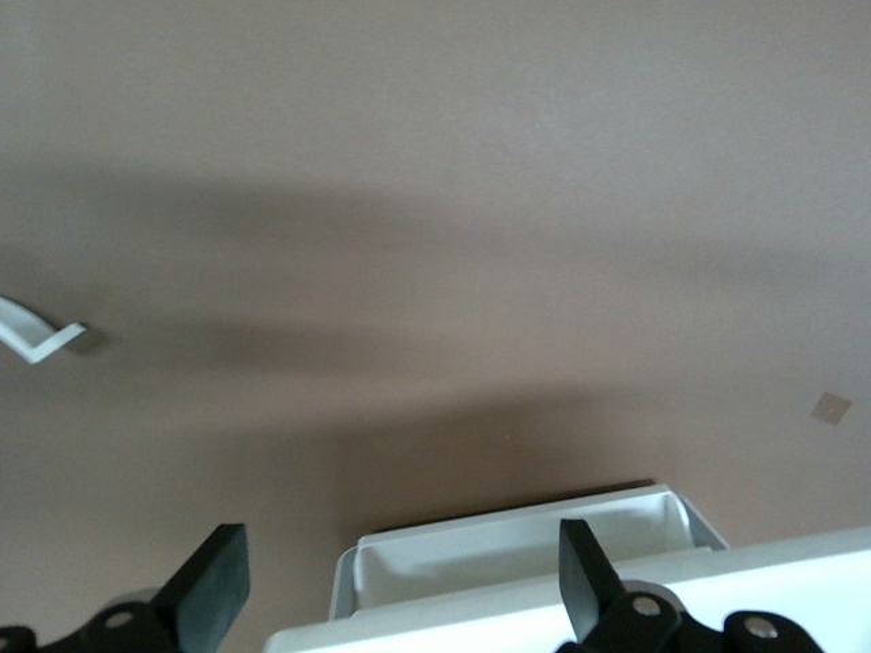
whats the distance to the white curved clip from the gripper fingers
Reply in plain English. Looks like 12 inches.
